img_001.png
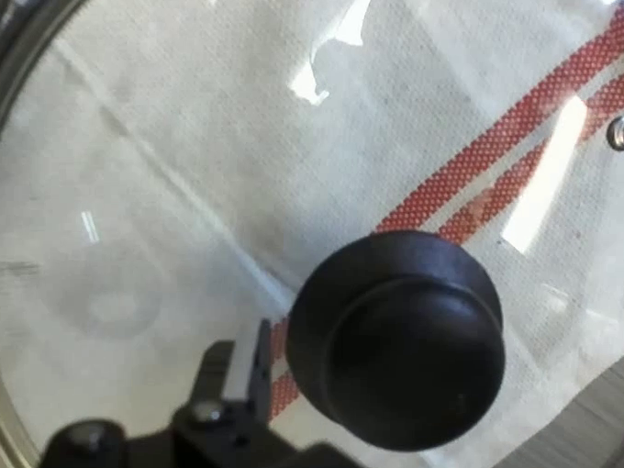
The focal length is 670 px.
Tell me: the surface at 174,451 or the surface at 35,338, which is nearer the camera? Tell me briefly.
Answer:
That would be the surface at 174,451.
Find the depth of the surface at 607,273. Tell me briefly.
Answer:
I'd say 21.9 cm.
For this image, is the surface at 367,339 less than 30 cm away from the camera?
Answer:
yes
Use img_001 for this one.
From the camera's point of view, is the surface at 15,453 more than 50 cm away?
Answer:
no
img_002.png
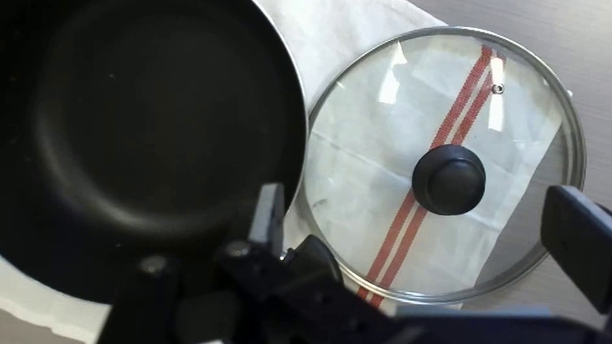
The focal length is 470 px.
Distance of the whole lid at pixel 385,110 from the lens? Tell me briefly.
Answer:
The whole lid at pixel 385,110 sits about 40.9 cm away.
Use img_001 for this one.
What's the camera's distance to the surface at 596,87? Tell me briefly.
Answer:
Depth: 20.4 cm.
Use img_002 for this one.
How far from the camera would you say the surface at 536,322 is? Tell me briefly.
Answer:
About 9.7 cm.
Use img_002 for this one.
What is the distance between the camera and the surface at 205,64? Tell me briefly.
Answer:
40.4 cm or so.
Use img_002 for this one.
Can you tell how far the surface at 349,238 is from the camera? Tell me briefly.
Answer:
It's roughly 44.1 cm from the lens.
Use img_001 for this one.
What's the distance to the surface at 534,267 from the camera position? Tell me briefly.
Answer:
About 21.6 cm from the camera.
